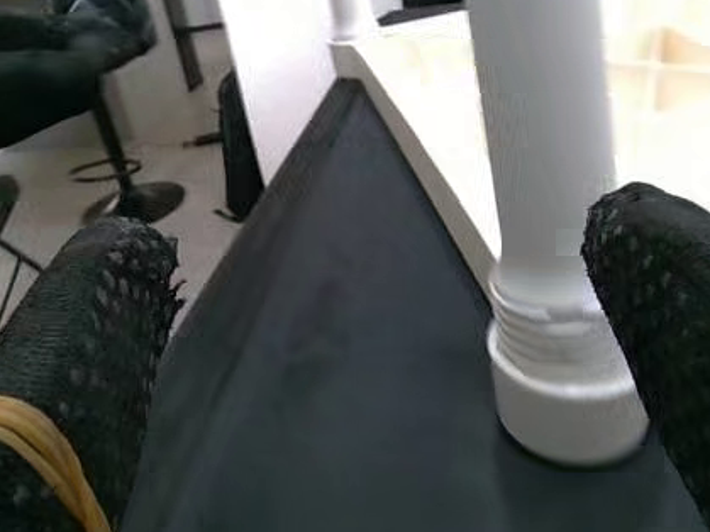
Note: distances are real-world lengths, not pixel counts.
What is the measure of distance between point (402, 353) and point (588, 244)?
0.218 meters

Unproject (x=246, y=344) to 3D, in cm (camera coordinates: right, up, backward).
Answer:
(-5.4, -3.9, -34.6)

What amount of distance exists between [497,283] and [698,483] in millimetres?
161

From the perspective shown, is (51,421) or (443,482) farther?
(443,482)

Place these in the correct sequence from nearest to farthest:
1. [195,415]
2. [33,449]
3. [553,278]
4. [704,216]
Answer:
1. [33,449]
2. [704,216]
3. [553,278]
4. [195,415]

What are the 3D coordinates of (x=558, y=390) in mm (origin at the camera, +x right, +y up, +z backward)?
(67, -41, -232)

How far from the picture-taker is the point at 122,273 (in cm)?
8.3

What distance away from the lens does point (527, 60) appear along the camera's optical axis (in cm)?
19.4

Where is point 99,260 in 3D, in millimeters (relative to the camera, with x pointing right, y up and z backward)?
(-31, 1, -82)

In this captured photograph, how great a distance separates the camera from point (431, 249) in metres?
0.387

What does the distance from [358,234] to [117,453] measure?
34.9 centimetres

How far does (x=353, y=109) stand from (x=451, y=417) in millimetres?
366

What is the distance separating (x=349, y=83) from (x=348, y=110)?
0.075 m

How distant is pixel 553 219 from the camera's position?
0.704ft

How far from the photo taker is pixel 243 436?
29.0cm

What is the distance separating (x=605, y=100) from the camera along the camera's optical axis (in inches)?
7.99

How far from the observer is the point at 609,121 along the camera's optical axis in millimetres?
207

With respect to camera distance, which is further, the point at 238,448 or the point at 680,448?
the point at 238,448

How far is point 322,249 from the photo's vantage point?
41.2 cm

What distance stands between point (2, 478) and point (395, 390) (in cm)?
24.7

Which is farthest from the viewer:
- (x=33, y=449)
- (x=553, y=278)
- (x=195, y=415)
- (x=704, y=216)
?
(x=195, y=415)

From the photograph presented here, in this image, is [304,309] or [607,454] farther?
[304,309]

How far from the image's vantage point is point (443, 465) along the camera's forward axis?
10.32 inches
